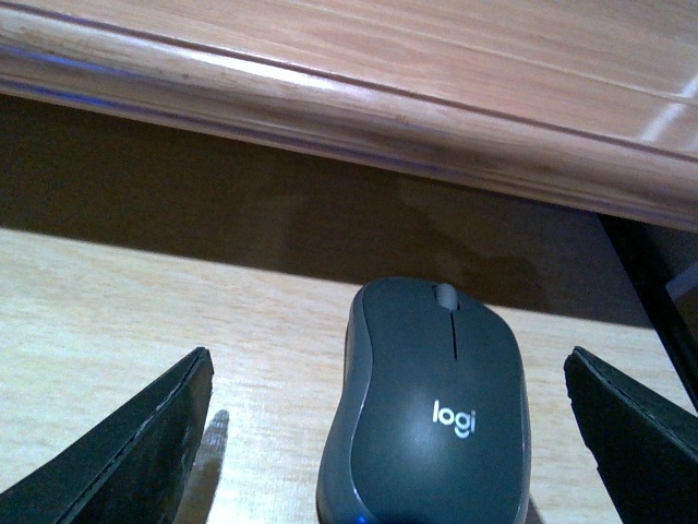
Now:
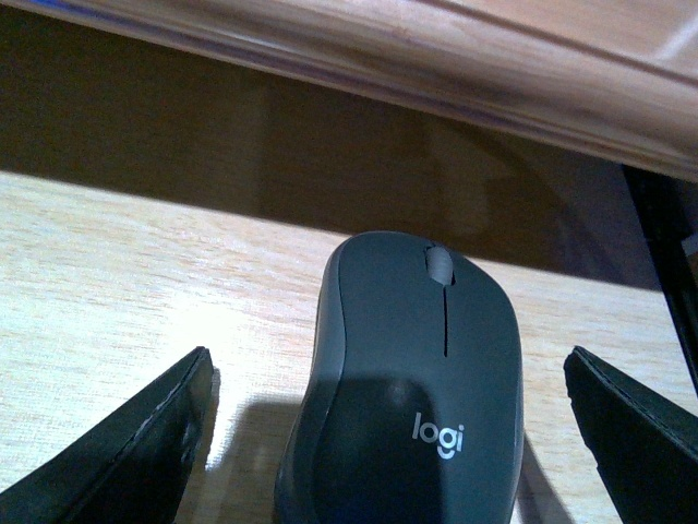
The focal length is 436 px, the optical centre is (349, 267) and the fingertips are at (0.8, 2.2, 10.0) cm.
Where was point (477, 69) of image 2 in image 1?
[458, 141]
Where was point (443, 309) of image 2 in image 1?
[451, 327]
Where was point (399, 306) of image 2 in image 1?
[415, 326]
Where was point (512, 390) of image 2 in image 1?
[515, 388]
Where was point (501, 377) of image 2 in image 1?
[505, 378]
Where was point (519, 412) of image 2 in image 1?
[524, 409]
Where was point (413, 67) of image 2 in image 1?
[411, 142]
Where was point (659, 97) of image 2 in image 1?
[603, 155]
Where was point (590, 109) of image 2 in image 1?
[549, 165]
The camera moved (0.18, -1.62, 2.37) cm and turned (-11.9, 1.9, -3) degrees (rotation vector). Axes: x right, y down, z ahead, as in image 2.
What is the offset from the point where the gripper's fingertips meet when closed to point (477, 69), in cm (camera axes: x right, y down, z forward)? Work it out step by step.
In image 1: (458, 141)
Lens distortion: small, but the shift is too small to rely on once the turn is undone
Estimated depth ≈ 8.6 cm
Right of the camera = (x - centre x) × depth / focal length = (477 - 349) × 8.6 / 436 = 2.5 cm
Down from the camera = (y - centre y) × depth / focal length = (69 - 267) × 8.6 / 436 = -3.9 cm
From the fingertips = (right, down, depth) - fingertips = (2.5, -3.9, 8.6) - (0.8, 2.2, 10.0) = (1.7, -6.1, -1.4) cm
Would closing now pinch that exact spot? no
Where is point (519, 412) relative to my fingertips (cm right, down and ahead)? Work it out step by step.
In image 1: (524, 409)
Lens distortion: small
Corrected for the turn = (524, 409) rotated by (11.9, -1.9, 3) degrees = (495, 321)
Parallax in y = 321 - 412 = -91 px
Pixels from centre = 321 - 267 = 54 px
Depth = (focal length × move down - pixels from centre × move ahead) / parallax = (436 × (-1.62) - 54 × 2.37) / (-91) = (-706.32 - 127.98) / (-91) = -834.3 / (-91) = 9.2 cm
Right of the camera = (x - centre x) × depth / focal length = (519 - 349) × 9.2 / 436 = 3.6 cm
Down from the camera = (y - centre y) × depth / focal length = (412 - 267) × 9.2 / 436 = 3.1 cm
From the fingertips = (right, down, depth) - fingertips = (3.6, 3.1, 9.2) - (0.8, 2.2, 10.0) = (2.8, 0.9, -0.8) cm
Would closing now pinch that exact spot? maybe
